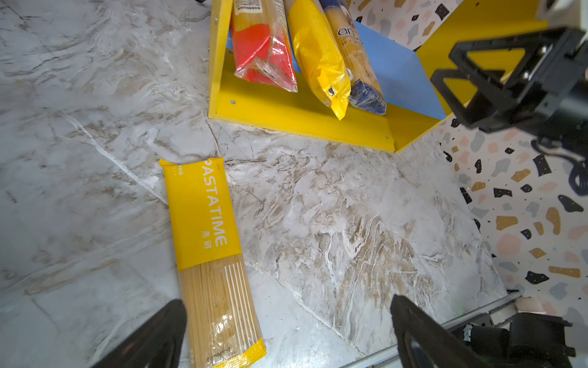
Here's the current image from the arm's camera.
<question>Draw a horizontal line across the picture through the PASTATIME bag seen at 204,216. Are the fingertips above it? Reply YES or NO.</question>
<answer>NO.</answer>
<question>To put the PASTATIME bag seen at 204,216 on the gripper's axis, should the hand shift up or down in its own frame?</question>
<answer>Down.</answer>
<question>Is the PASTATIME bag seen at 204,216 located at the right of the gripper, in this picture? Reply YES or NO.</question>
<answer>NO.</answer>
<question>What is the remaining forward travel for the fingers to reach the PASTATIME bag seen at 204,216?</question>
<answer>About 7.2in.</answer>
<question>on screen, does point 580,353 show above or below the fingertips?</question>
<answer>Below.</answer>
